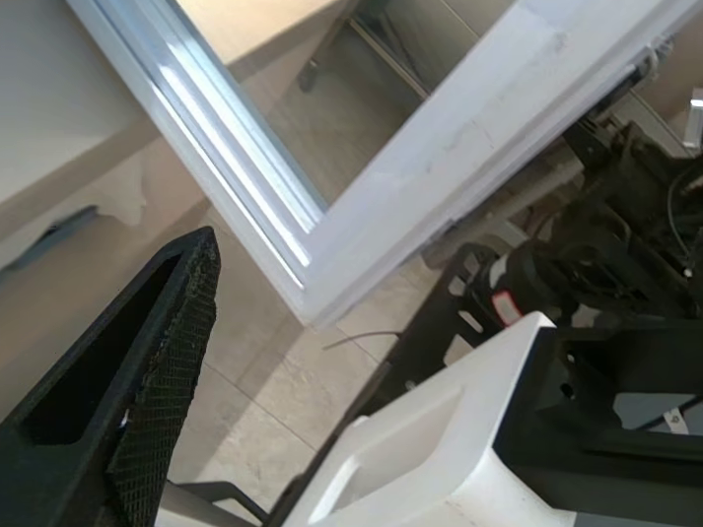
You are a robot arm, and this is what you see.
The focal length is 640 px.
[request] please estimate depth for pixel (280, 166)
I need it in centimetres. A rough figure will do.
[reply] ~53 cm.
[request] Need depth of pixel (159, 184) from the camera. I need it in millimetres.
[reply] ~1181 mm.
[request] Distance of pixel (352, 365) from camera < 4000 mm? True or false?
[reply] True.
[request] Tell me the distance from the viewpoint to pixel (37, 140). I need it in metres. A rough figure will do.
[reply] ~0.50 m.
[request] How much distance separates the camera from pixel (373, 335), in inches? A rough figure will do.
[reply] ~74 in.
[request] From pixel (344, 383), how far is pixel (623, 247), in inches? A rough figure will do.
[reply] ~49 in.
